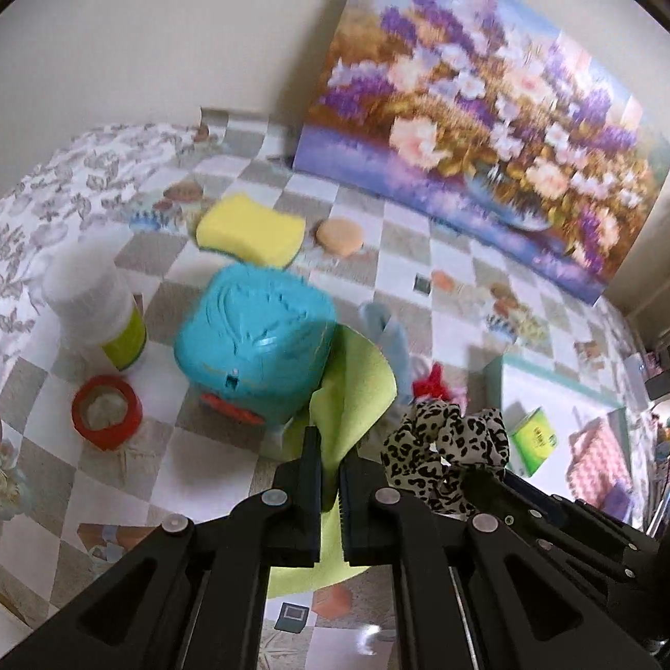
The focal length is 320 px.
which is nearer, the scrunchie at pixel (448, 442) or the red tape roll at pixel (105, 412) scrunchie
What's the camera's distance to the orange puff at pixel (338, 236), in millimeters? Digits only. 321
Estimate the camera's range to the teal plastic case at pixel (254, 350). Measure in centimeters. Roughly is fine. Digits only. 16
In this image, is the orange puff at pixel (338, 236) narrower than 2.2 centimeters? no
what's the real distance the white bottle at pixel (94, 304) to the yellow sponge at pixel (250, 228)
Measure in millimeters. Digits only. 171
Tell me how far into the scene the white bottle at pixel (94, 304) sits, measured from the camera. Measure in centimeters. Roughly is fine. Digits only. 15
